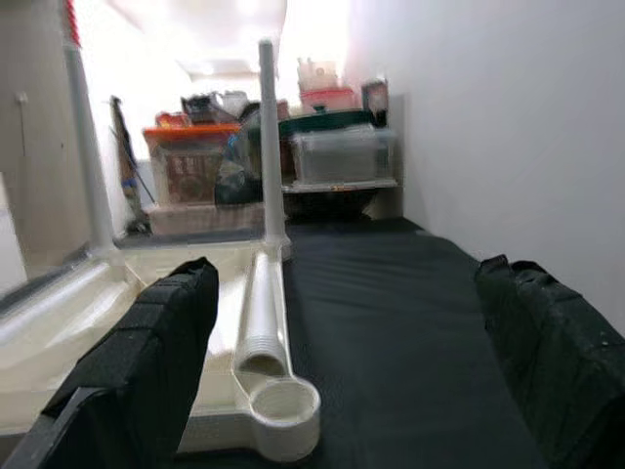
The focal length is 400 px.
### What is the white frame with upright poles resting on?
a black covered surface

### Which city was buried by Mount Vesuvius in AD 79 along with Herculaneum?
Pompeii was buried along with Herculaneum.

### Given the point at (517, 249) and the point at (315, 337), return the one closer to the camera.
the point at (315, 337)

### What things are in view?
white frame, poles, storage bins, black surface, wall, gripper fingers

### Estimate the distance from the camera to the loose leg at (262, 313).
about 16.7 in

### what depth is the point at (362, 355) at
about 15.5 in

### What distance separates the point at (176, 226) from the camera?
about 50.9 in

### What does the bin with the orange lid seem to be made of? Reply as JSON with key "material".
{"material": "plastic"}

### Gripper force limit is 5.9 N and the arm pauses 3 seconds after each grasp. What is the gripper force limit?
The gripper force limit is 5.9 N.

